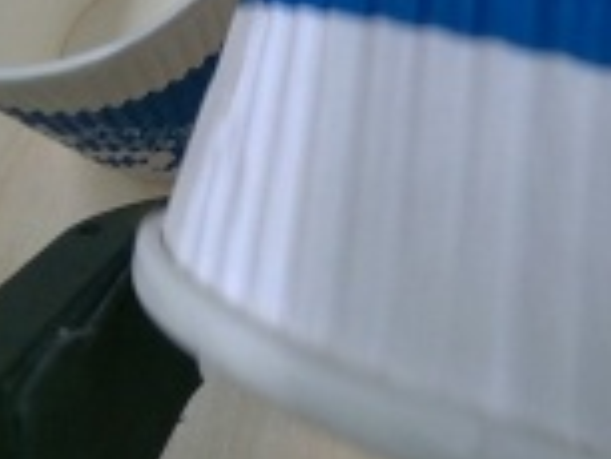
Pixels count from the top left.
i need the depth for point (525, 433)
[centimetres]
6.6 cm
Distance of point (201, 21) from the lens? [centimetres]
14.5 cm
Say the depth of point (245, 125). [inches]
2.9 in
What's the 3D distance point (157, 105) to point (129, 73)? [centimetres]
1.9 cm
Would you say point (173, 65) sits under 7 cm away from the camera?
no
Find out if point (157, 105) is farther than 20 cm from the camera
no
